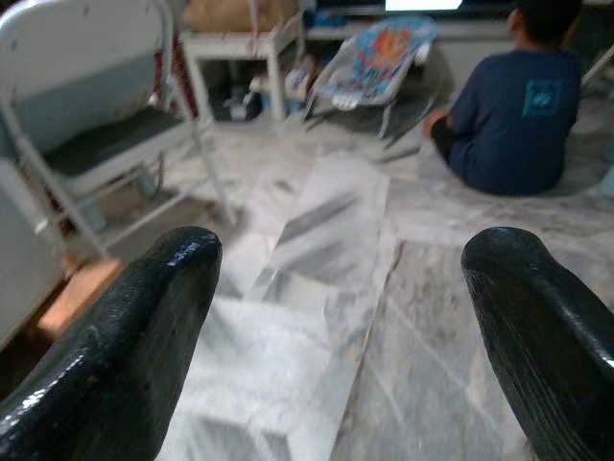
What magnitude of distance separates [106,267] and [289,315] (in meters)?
0.466

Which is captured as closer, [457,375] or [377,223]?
[457,375]

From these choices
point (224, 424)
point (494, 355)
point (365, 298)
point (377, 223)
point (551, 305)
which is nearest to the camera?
point (551, 305)

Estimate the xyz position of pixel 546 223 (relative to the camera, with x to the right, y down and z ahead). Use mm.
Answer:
(741, -14, 1198)

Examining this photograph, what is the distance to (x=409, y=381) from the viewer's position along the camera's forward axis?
868 millimetres

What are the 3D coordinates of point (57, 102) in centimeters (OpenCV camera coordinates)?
(-55.8, -28.1, 86.8)

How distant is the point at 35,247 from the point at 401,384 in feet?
2.770

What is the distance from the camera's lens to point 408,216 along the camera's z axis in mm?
1277

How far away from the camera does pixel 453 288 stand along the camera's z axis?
1.041 meters

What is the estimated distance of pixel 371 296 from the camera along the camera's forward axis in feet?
3.432

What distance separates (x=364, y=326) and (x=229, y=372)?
0.344m

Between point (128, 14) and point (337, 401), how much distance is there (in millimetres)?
956

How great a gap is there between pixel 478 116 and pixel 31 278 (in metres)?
1.279

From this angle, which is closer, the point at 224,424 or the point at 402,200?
the point at 224,424

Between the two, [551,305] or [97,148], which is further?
[97,148]

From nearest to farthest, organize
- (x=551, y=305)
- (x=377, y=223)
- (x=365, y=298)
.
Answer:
1. (x=551, y=305)
2. (x=365, y=298)
3. (x=377, y=223)

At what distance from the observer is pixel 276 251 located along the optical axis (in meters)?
1.209

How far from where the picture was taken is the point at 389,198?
4.448ft

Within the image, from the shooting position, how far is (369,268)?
1.122 m

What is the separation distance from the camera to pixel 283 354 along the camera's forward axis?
3.088 ft

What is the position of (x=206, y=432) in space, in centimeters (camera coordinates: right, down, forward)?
(-21.2, 43.4, 82.5)

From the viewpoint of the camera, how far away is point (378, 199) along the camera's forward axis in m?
1.357

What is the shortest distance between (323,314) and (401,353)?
21.7cm
